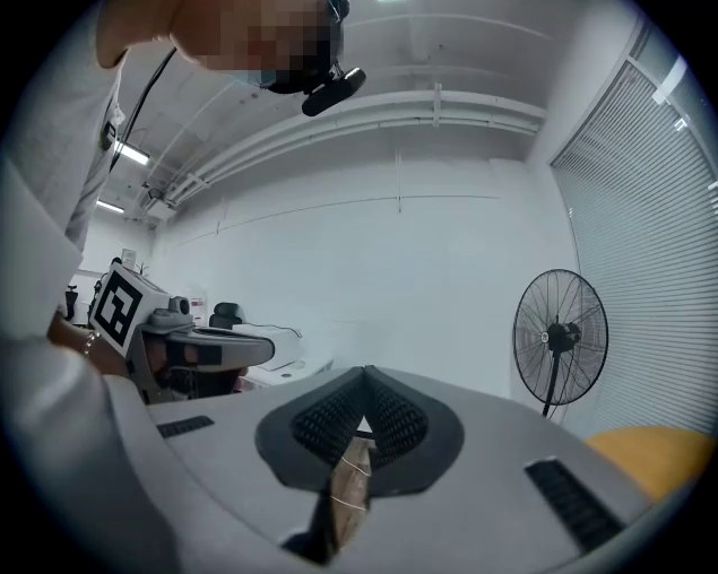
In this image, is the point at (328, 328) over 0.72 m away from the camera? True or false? True.
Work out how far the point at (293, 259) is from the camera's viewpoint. The depth is 1.66 m.
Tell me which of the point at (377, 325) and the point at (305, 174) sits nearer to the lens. The point at (377, 325) is closer.
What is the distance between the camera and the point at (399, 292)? I'd say 1.37 m.
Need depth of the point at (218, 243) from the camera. That's 2.08 m.
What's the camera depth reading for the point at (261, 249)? Depth: 1.80 m.
